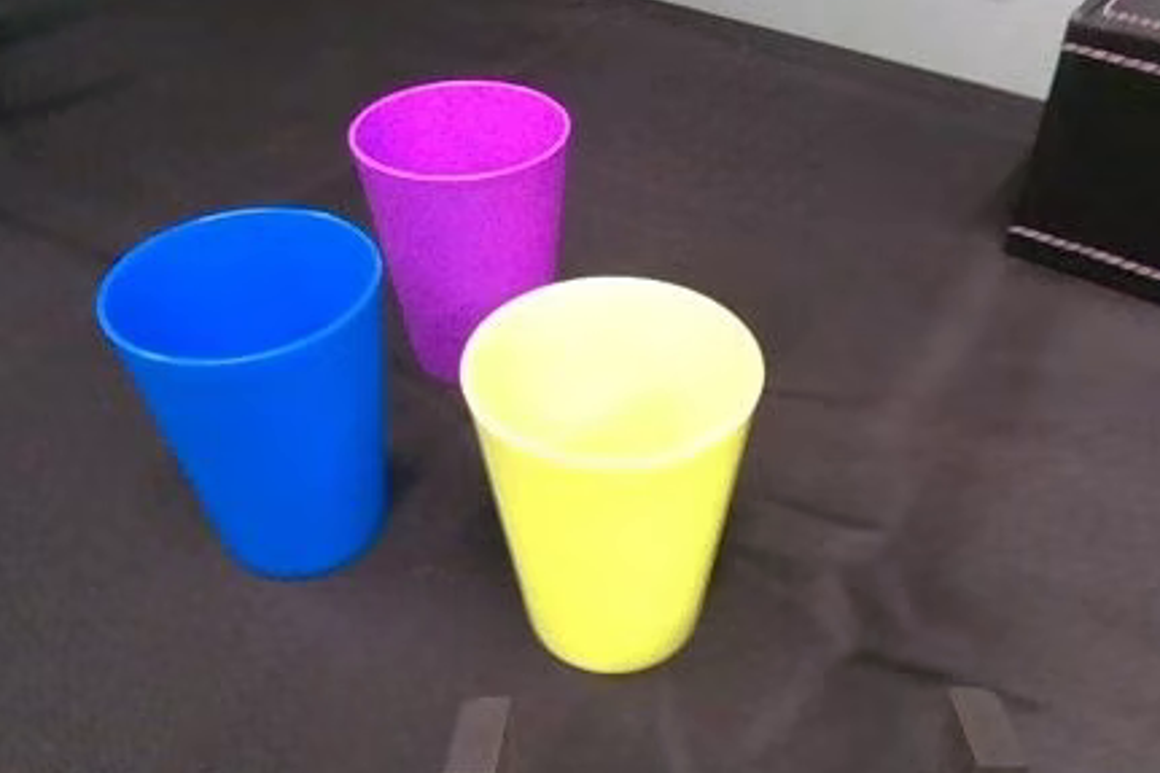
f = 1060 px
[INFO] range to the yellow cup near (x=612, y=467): 202 mm
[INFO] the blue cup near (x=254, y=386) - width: 55 mm
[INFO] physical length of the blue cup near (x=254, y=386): 94 mm
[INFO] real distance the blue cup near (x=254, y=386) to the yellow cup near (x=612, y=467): 84 mm
